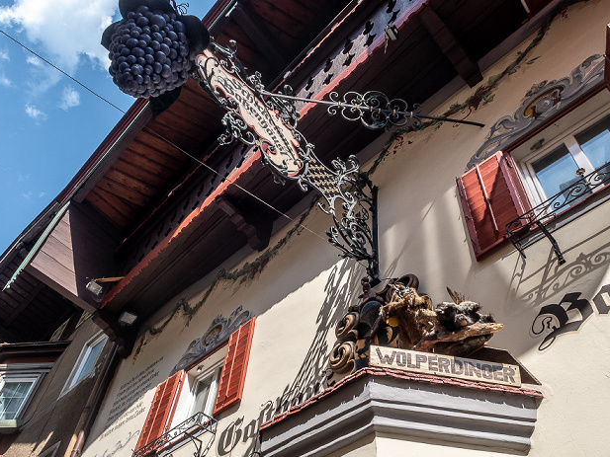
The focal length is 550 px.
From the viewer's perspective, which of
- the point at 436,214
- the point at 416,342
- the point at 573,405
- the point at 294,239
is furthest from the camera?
the point at 294,239

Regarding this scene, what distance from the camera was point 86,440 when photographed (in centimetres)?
843

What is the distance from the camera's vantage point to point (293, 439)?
11.8ft

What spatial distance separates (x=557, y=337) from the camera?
344 centimetres

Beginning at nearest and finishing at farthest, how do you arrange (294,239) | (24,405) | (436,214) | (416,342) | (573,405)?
1. (573,405)
2. (416,342)
3. (436,214)
4. (294,239)
5. (24,405)

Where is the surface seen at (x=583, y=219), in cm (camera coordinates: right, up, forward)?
(189, 6, 376)

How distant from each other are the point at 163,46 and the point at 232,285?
156 inches

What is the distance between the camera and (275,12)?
28.7 feet

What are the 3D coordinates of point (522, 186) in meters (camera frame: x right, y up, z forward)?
(1.75, 0.34, 4.44)

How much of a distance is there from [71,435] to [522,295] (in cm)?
774

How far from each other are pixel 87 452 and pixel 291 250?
14.8ft

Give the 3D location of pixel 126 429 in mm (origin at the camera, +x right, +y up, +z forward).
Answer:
(-2455, -2767, 7519)

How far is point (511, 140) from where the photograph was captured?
15.7ft

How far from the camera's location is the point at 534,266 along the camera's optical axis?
3.88 m

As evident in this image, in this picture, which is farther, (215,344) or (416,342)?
(215,344)

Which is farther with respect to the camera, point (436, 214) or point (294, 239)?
point (294, 239)

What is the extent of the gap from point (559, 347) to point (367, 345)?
1.61 m

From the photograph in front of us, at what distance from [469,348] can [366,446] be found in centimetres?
93

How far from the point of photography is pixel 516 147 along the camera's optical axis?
4702 mm

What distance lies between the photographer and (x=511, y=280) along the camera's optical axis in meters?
3.95

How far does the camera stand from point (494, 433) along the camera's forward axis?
10.4 ft

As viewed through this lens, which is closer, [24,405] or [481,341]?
[481,341]

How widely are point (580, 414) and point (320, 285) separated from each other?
319 cm
